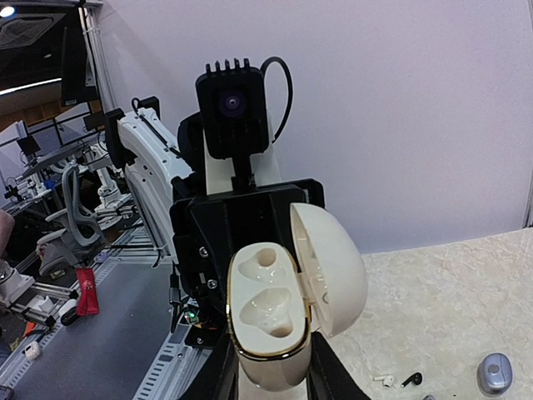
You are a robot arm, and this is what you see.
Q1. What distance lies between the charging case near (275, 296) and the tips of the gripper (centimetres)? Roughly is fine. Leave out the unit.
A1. 3

